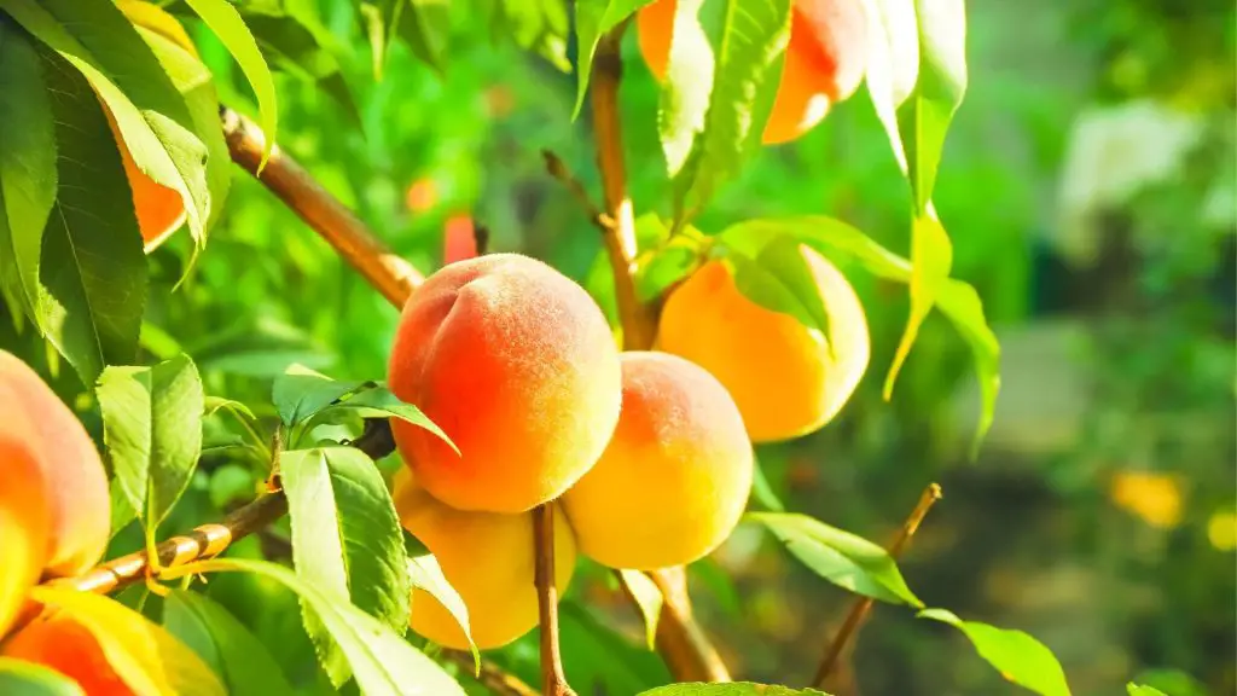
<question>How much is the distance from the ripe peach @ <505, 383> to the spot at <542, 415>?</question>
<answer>0.6 inches.</answer>
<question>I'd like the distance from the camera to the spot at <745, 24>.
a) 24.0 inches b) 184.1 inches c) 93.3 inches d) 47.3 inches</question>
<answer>a) 24.0 inches</answer>
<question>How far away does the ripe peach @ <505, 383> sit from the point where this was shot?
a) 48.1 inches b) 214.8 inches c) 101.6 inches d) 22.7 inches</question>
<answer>d) 22.7 inches</answer>
